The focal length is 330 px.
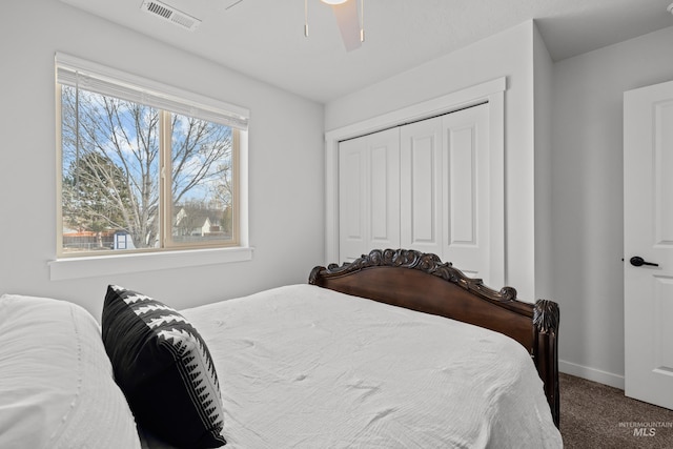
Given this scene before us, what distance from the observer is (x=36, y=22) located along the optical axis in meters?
1.89

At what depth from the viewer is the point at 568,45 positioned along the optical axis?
97.0 inches

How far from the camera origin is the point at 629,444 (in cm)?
177

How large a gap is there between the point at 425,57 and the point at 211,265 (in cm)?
242

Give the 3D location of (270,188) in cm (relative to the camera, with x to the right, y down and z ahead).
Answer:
(-63, -34, 311)

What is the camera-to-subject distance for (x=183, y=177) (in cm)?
270

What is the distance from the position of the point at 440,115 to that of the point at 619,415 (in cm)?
236

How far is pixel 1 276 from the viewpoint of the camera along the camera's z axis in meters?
1.79

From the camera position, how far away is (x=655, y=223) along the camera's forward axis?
2143 mm

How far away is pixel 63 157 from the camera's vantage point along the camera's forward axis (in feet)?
6.94

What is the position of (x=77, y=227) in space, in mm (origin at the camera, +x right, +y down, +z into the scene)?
(-1730, 21, 2184)

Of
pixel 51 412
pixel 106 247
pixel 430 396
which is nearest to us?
pixel 51 412

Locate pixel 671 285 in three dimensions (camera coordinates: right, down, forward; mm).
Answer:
(2125, 387, 2076)

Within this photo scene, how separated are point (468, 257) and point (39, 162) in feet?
9.47

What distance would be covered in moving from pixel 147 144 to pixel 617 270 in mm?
3678

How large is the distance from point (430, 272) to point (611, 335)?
1719 millimetres

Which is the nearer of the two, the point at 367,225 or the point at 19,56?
the point at 19,56

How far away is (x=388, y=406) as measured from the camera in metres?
0.88

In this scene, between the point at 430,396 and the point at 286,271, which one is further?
the point at 286,271

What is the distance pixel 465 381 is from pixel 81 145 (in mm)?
2615

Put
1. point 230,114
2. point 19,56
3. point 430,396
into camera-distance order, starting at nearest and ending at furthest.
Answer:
point 430,396
point 19,56
point 230,114

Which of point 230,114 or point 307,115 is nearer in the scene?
point 230,114

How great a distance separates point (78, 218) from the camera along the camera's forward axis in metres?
2.19
